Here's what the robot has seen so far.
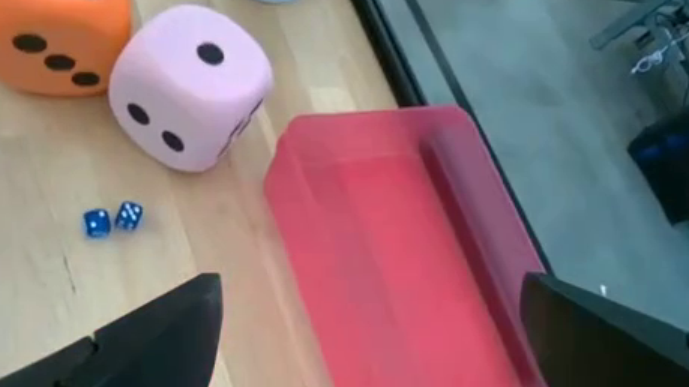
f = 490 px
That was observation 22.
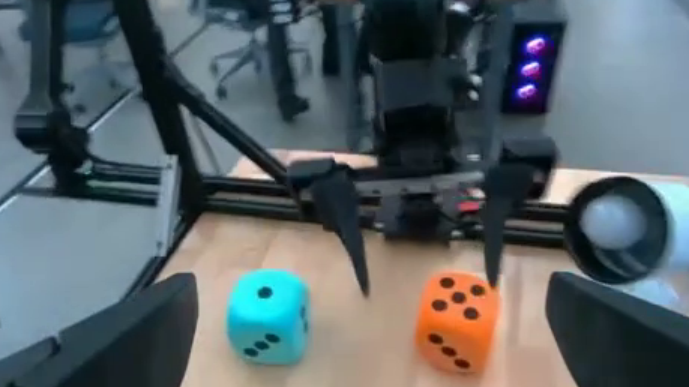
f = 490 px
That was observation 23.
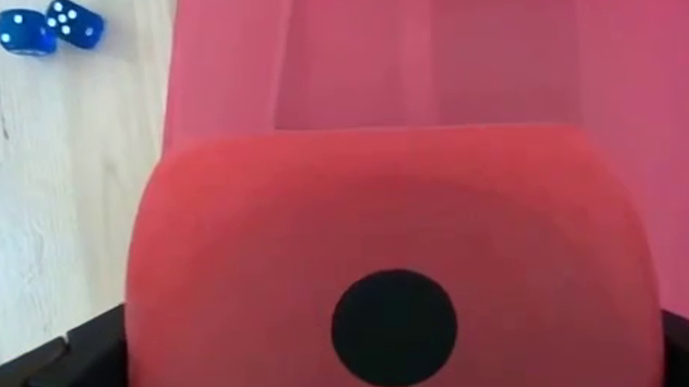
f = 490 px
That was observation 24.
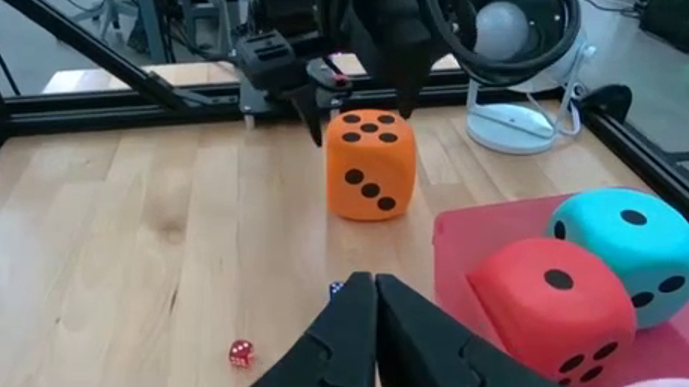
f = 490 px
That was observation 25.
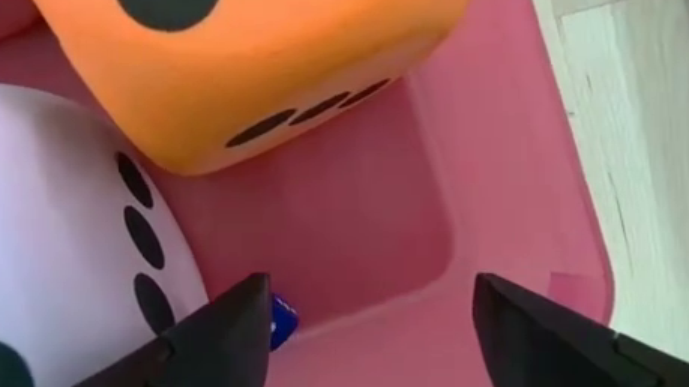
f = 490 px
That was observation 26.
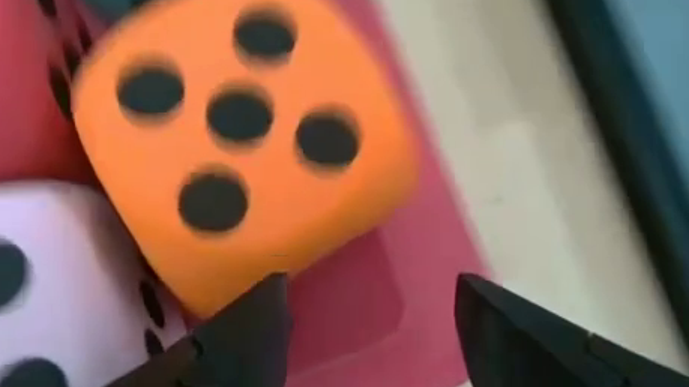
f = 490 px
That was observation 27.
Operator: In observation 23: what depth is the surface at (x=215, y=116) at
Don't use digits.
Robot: Two feet.
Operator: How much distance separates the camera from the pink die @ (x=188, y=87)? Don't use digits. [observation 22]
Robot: One foot.
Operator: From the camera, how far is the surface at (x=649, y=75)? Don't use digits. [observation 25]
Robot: Nine feet.
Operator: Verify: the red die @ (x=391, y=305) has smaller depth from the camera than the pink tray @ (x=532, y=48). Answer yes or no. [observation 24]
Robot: Yes.
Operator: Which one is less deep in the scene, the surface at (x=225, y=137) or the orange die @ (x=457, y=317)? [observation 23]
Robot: The orange die @ (x=457, y=317).
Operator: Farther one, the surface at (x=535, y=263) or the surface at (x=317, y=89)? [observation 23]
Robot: The surface at (x=317, y=89).
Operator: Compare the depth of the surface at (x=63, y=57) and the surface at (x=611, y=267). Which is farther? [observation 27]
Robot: The surface at (x=611, y=267).
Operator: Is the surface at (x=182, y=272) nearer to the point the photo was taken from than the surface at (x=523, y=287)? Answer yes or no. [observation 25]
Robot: No.
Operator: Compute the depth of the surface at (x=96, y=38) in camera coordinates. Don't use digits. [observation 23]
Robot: Nine feet.
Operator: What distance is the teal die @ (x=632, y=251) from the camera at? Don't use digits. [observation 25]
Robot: One foot.
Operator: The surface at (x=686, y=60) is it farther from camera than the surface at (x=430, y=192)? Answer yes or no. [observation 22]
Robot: Yes.
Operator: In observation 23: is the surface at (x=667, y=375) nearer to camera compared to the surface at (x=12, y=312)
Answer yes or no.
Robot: Yes.
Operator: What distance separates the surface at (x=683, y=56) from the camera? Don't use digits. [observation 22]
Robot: Nine feet.
